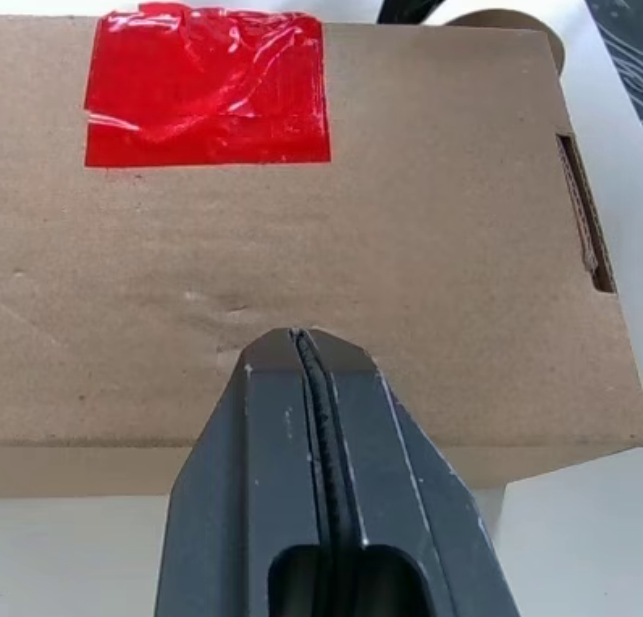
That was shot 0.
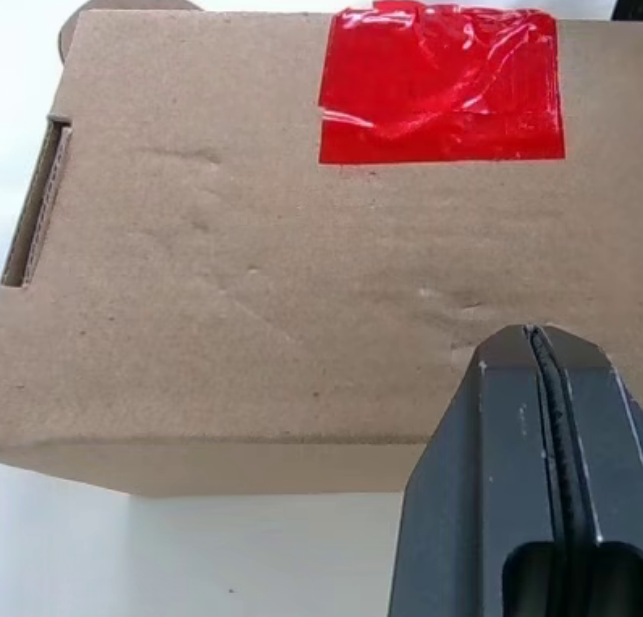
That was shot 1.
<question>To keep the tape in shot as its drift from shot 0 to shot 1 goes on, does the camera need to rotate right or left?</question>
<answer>Right</answer>
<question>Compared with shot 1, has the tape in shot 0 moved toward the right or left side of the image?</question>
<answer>Left</answer>
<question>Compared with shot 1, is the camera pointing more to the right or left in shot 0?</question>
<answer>Right</answer>
